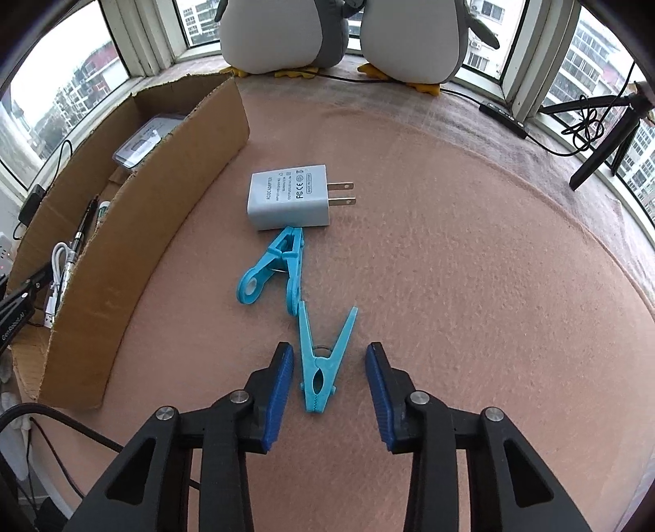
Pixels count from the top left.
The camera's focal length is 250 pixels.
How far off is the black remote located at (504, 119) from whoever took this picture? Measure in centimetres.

About 20.3 centimetres.

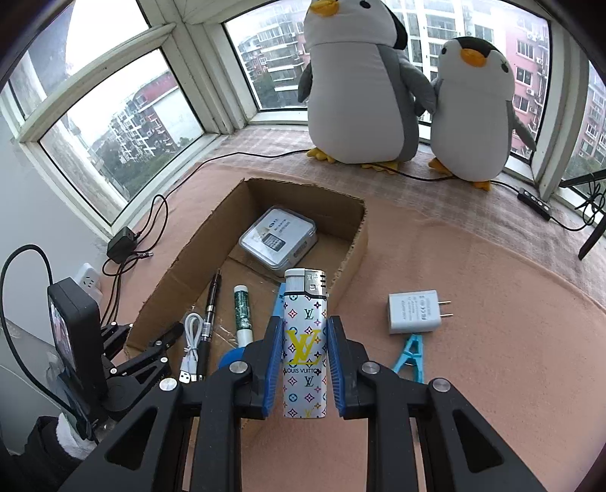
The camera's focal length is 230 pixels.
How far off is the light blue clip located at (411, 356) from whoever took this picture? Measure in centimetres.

About 17.6 centimetres.

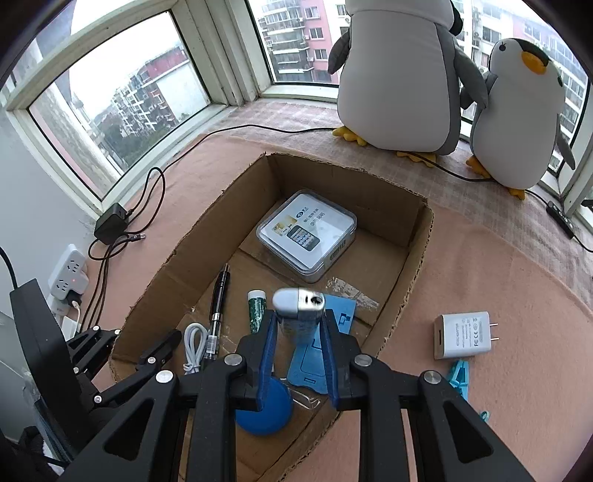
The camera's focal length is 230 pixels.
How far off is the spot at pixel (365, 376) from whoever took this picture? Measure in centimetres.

About 7.0 centimetres.

